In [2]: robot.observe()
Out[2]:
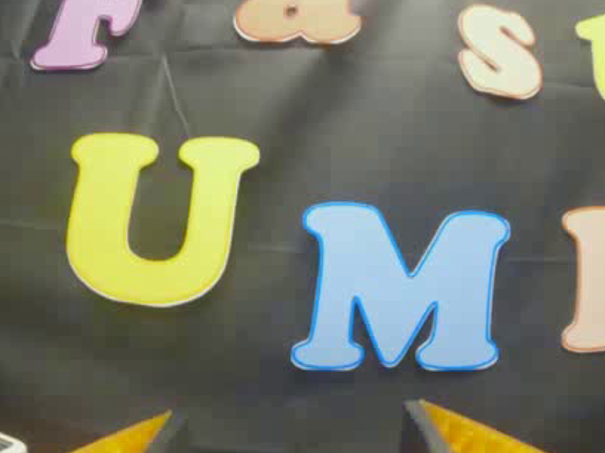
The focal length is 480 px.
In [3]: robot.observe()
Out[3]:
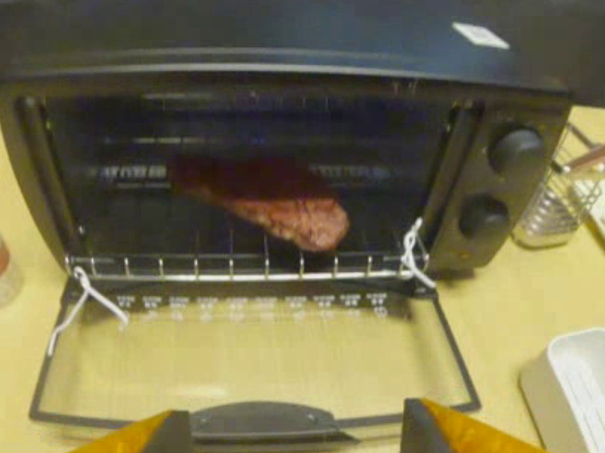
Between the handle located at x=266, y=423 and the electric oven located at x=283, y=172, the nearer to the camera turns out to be the handle.
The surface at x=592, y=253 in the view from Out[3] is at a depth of 16.0 inches.
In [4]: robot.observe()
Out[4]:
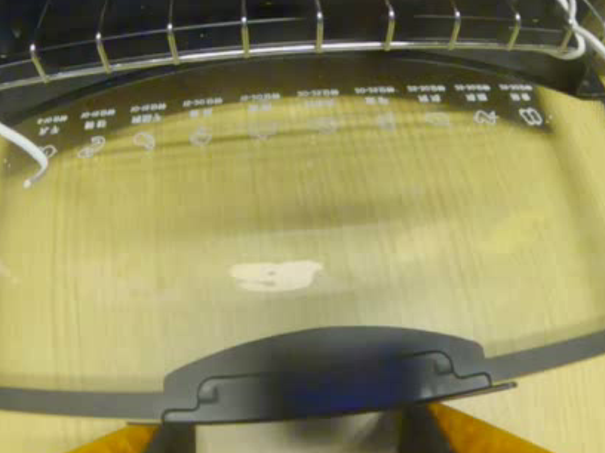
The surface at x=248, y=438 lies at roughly 5.8 inches from the camera.
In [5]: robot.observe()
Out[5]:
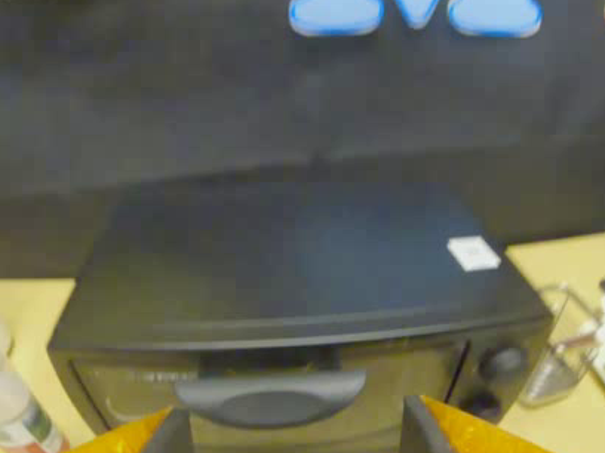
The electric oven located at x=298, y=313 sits 10.8 inches from the camera.
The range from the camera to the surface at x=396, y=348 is 10.2 inches.
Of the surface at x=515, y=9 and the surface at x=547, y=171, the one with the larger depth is the surface at x=547, y=171.
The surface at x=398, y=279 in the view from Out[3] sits 12.9 inches from the camera.
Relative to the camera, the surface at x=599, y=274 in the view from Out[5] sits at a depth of 22.4 inches.
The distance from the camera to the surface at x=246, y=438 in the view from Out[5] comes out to 11.9 inches.
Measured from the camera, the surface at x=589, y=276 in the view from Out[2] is 30.4 inches away.
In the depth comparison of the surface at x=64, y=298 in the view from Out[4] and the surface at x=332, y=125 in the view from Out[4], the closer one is the surface at x=64, y=298 in the view from Out[4].
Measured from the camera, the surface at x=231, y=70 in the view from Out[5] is 21.5 inches away.
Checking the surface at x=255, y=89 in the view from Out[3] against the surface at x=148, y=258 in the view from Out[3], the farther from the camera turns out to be the surface at x=148, y=258 in the view from Out[3].
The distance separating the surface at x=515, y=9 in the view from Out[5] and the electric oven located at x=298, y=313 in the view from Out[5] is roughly 22.4 inches.
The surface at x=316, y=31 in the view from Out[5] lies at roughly 21.0 inches from the camera.
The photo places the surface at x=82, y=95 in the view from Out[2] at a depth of 32.4 inches.
